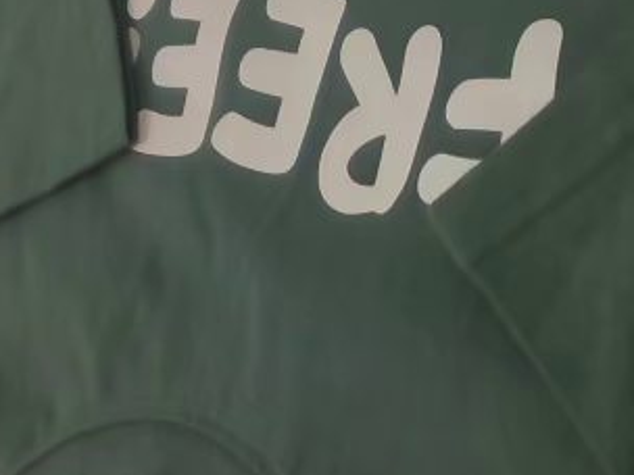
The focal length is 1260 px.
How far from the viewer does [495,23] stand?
12.10 inches

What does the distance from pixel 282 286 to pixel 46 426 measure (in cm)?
10.0

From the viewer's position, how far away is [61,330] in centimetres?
39.8

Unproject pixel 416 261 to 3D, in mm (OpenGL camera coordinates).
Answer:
(24, -6, -307)

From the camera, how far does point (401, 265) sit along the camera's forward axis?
31.0 centimetres

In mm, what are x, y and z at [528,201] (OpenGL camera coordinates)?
(48, 8, -286)

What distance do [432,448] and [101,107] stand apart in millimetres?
176

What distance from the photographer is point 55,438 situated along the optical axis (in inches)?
15.22

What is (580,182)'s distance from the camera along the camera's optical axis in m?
0.28

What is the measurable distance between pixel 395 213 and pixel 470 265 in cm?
3.0

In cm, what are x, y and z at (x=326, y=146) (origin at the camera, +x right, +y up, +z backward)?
(0.2, 2.4, -33.8)

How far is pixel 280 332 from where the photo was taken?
13.13 inches

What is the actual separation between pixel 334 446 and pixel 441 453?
0.03m

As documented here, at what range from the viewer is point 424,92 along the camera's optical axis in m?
0.32

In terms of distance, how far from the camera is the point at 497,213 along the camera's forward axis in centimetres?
29.1

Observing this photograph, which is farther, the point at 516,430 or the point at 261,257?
the point at 261,257

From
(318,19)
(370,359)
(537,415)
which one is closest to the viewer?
(537,415)

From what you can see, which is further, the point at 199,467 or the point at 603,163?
the point at 199,467

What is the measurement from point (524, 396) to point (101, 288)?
0.16m

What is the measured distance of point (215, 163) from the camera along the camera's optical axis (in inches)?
14.47

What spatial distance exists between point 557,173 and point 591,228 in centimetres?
1.7

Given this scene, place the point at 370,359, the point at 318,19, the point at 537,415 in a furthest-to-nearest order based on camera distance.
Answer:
the point at 318,19 → the point at 370,359 → the point at 537,415

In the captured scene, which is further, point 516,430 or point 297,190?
point 297,190
